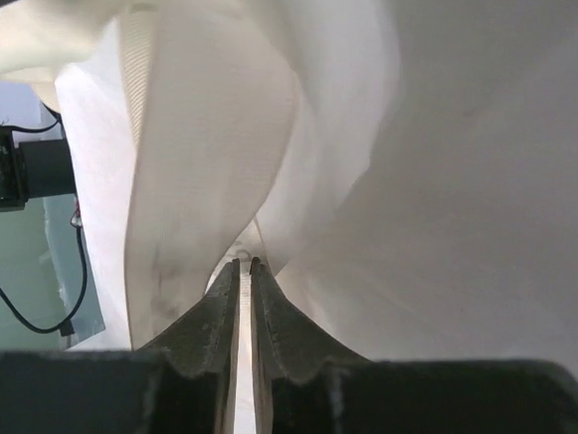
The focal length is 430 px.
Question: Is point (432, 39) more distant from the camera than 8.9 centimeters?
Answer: yes

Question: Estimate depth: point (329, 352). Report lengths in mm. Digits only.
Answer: 78

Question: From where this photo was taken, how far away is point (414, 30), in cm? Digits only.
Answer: 12.1

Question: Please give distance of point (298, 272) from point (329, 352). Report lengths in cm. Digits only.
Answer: 9.5

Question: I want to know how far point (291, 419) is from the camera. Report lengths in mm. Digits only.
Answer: 48

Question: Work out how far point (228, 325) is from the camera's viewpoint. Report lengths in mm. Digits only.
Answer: 92

